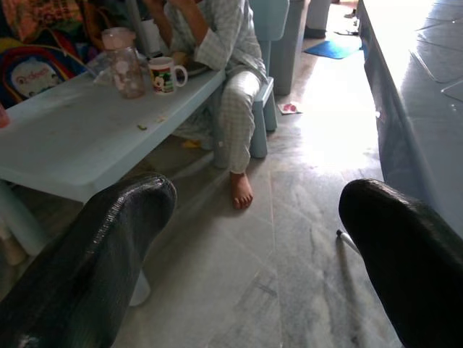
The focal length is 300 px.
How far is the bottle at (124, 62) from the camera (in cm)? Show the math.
Real size ≈ 7.9 cm
Endpoints: (111, 66), (137, 59)
Size in the image = sqrt((137 - 111)^2 + (66 - 59)^2) = 27 px
Distance = focal length * real size / size in the image = 300 * 7.9 / 27 = 87.8 cm
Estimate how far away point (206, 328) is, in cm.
85.3
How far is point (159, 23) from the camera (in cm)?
102.7
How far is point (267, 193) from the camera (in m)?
1.25
